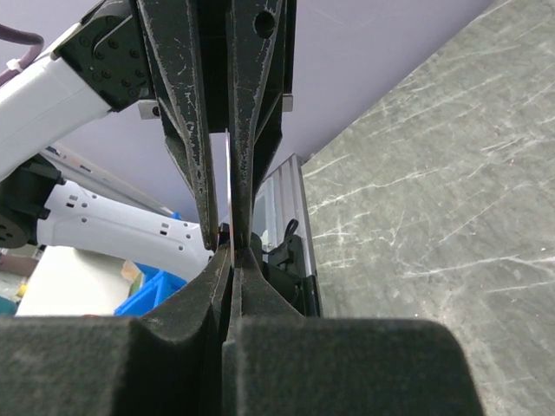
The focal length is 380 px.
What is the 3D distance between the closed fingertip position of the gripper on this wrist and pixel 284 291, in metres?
0.369

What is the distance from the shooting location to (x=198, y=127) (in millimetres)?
134

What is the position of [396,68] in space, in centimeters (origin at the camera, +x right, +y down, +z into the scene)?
(19.0, -22.4, 61.6)

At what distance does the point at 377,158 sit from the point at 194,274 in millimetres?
305

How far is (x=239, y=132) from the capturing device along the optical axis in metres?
0.135

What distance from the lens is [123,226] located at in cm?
41.0

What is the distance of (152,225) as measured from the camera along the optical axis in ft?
1.404

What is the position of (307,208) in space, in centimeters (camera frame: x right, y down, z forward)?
(4.8, 0.1, 62.5)

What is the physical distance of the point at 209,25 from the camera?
0.157m

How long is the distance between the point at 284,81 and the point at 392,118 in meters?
0.437

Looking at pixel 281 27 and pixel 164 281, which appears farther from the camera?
pixel 164 281

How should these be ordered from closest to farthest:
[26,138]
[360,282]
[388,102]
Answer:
1. [26,138]
2. [360,282]
3. [388,102]

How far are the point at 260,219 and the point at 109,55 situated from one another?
497mm

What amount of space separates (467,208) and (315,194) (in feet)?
0.860

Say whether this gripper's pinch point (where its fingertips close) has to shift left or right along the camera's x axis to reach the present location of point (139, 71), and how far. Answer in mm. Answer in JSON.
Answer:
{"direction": "left", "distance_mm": 77}

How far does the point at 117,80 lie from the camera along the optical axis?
25.3cm

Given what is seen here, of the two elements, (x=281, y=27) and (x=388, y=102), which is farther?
(x=388, y=102)

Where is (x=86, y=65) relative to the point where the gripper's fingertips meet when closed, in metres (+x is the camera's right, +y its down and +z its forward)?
(-0.115, -0.116, 0.099)

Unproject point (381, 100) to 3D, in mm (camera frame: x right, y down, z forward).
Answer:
(165, -171, 610)

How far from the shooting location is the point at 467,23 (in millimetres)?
561

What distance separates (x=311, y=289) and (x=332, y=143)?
10.56 inches

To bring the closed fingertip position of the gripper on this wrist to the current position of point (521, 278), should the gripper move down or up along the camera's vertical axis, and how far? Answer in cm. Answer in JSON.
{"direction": "down", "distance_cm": 4.3}

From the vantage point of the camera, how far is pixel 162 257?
1.404ft

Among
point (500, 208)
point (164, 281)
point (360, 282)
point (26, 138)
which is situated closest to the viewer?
point (26, 138)

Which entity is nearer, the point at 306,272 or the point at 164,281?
the point at 306,272

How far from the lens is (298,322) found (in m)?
0.033

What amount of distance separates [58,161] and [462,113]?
0.685 metres
